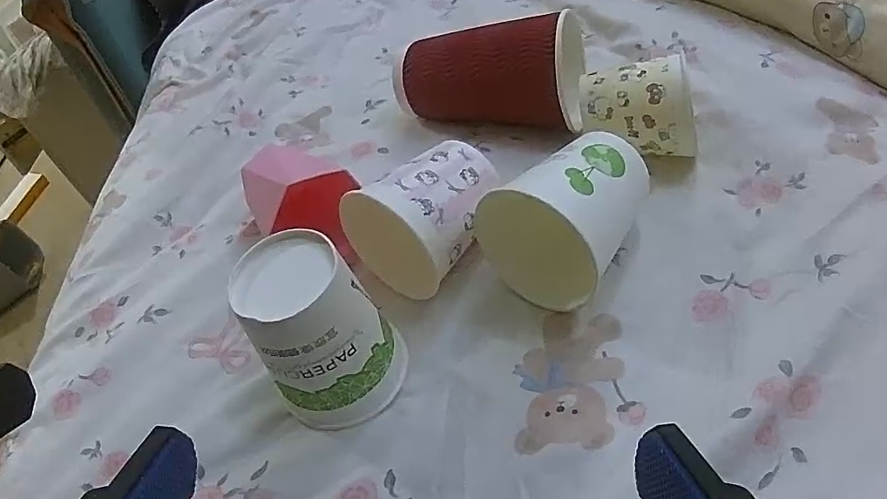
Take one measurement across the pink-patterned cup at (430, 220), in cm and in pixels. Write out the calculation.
True size ≈ 5.8 cm
Edge pixels: (401, 166), (453, 264)
Size in pixels = √((453 - 401)² + (264 - 166)²) = 111 px
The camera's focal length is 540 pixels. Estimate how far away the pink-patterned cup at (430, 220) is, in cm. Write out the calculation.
Distance from the camera = focal length × true size / size in pixels = 540 × 5.8 / 111 = 28.2 cm
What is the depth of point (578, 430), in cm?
22.2
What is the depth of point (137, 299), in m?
0.35
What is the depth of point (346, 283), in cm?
22.2
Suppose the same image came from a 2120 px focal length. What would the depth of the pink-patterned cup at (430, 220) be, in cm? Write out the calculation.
Distance from the camera = focal length × true size / size in pixels = 2120 × 5.8 / 111 = 110.8 cm
